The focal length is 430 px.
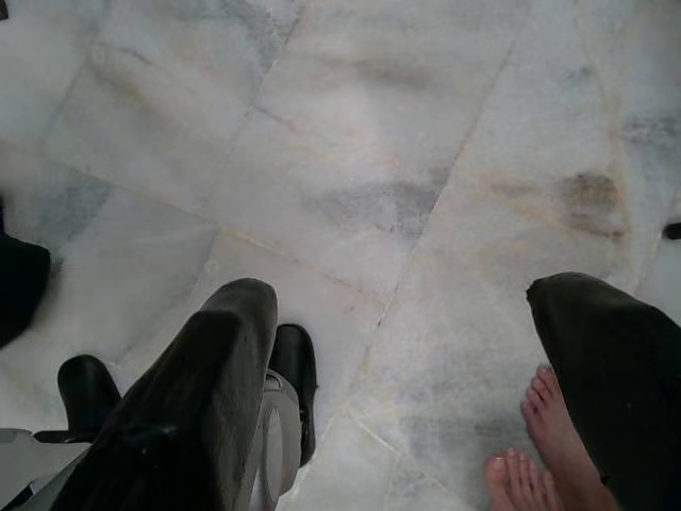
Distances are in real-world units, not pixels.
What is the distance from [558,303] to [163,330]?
0.619m

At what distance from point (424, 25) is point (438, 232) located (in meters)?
0.312

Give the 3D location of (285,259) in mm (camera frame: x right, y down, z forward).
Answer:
(-78, 14, 625)

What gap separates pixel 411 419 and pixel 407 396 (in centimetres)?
3.3

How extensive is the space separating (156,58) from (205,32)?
0.264ft

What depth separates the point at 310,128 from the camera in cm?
63.3

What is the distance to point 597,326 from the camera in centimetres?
7.5

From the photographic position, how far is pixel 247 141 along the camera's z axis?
2.068 feet

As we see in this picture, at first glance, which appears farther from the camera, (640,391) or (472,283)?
(472,283)

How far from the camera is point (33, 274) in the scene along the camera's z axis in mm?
600

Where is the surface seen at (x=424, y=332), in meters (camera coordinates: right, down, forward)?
(0.120, 0.118, 0.610)

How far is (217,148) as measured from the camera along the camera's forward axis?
62.8 cm

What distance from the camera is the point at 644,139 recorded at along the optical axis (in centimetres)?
64.6

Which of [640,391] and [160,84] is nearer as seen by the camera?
[640,391]

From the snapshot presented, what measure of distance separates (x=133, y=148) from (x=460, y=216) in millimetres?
492

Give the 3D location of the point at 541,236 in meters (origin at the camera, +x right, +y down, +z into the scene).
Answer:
(0.302, -0.018, 0.641)

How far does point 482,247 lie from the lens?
636 millimetres

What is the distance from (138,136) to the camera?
2.060 feet

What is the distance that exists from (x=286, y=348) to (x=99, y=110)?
439mm

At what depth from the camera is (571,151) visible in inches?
25.33
